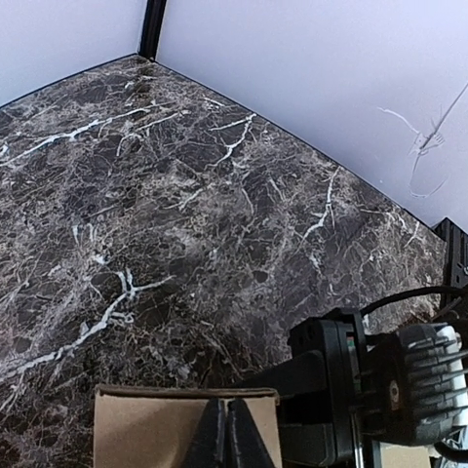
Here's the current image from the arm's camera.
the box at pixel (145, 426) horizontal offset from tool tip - Left 2.5 centimetres
